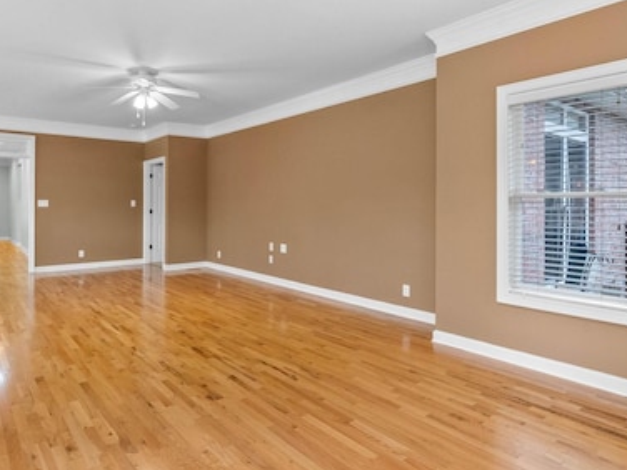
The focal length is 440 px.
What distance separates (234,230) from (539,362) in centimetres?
493

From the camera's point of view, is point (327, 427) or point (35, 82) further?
point (35, 82)

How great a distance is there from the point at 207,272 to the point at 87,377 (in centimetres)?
442

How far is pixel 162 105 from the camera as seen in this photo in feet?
19.2

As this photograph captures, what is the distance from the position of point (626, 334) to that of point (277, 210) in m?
4.26

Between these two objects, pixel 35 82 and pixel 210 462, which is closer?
pixel 210 462

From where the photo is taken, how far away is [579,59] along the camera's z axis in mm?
2934

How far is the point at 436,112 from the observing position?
13.4ft

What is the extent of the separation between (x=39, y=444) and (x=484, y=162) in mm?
3358

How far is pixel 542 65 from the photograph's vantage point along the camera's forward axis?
310 centimetres

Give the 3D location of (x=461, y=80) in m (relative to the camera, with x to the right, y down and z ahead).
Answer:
(1.18, -1.26, 3.54)

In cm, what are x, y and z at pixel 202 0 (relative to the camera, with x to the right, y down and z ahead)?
(-78, -164, 286)

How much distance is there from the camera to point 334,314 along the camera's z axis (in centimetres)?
480

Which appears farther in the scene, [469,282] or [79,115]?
[79,115]

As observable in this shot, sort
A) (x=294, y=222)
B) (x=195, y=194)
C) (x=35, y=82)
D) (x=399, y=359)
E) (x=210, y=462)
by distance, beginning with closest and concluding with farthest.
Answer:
(x=210, y=462) → (x=399, y=359) → (x=35, y=82) → (x=294, y=222) → (x=195, y=194)

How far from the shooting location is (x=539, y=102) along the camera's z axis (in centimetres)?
318

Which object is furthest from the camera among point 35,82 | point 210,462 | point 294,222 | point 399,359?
point 294,222

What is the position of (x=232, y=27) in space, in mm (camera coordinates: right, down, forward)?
(-654, -1675, 3339)

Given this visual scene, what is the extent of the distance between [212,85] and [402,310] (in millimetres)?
3334

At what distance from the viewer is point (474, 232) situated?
356cm

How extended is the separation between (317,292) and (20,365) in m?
3.39

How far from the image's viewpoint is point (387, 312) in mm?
4862

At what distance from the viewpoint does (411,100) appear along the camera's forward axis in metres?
4.48
